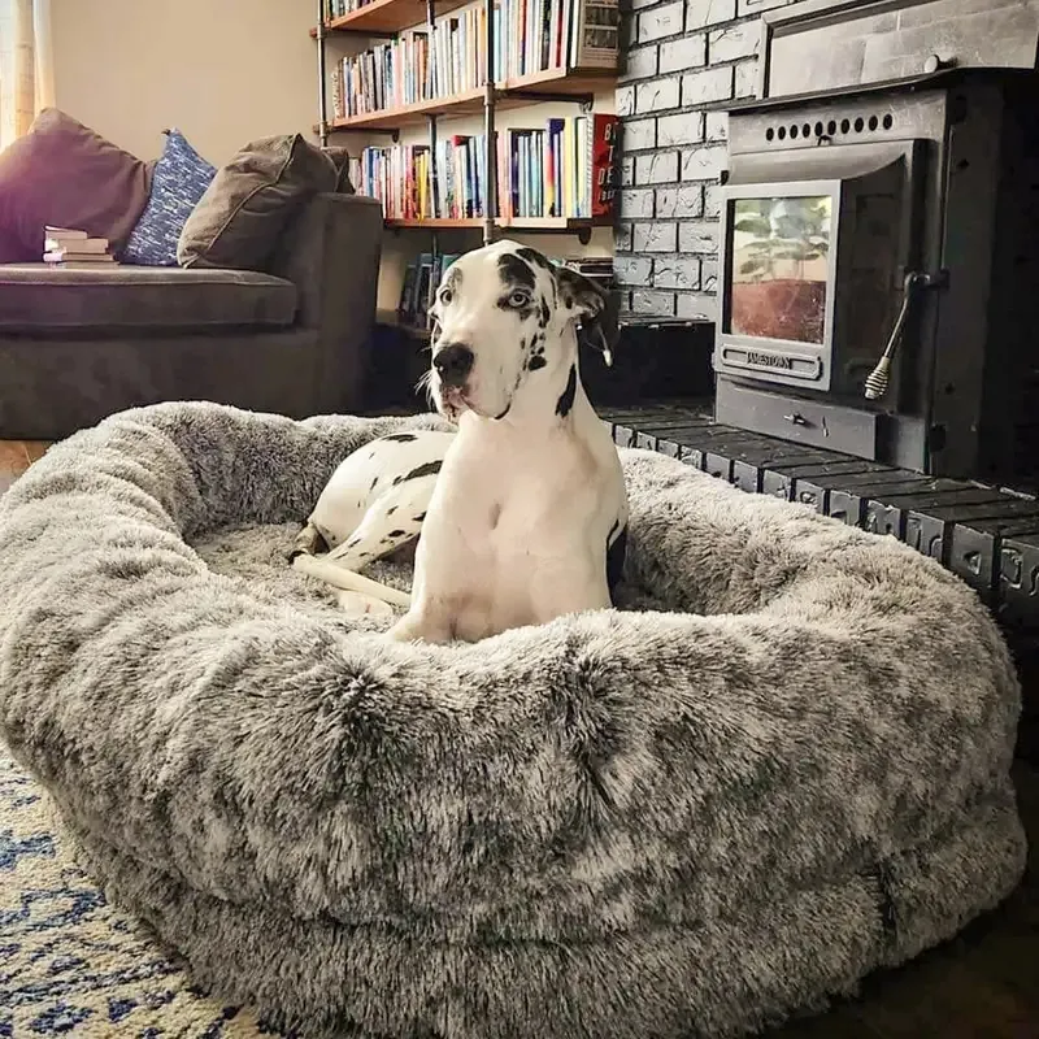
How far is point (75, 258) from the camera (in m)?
4.81
